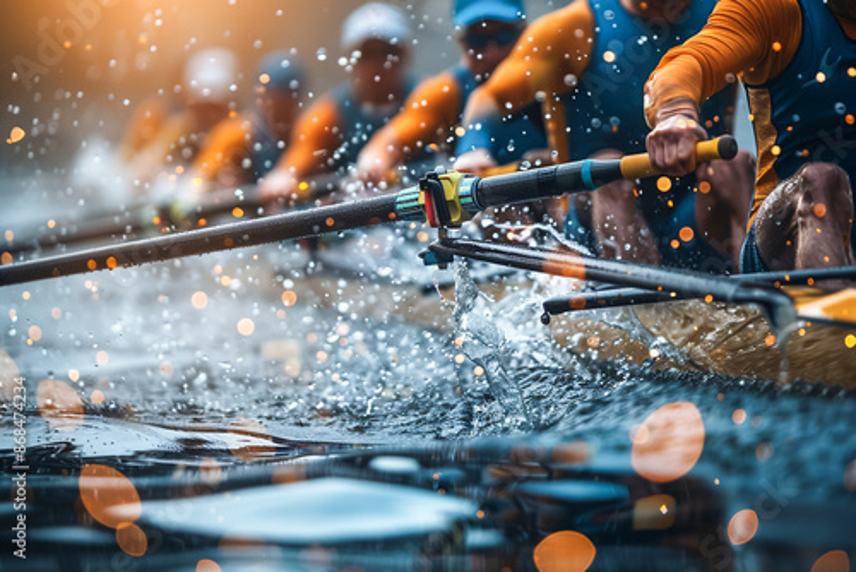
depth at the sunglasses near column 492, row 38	325.3 cm
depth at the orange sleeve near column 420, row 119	352.5 cm
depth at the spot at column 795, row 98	208.5 cm
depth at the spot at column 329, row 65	427.1 cm
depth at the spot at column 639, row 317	232.0 cm
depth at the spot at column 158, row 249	225.2 cm
